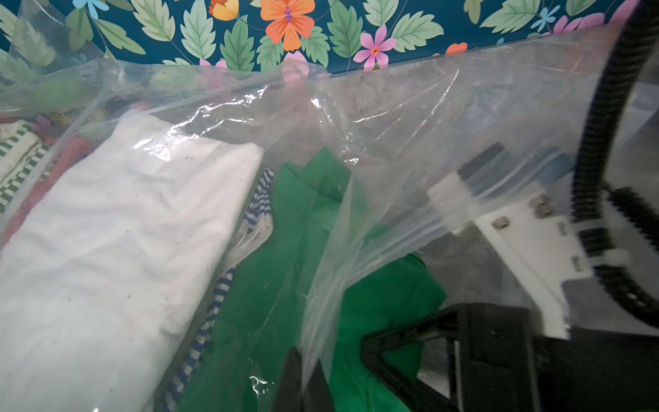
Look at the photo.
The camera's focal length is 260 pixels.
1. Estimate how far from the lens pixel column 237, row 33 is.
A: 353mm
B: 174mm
A
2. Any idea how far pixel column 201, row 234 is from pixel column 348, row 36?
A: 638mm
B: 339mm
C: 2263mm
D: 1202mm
B
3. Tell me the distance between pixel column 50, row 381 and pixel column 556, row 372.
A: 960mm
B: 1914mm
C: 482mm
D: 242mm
D
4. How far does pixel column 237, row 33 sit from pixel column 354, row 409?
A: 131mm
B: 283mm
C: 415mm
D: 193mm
C
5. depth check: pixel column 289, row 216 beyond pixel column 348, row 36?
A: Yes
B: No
B
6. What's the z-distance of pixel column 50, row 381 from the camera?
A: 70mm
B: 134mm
B
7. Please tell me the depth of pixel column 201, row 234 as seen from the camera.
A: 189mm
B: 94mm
A
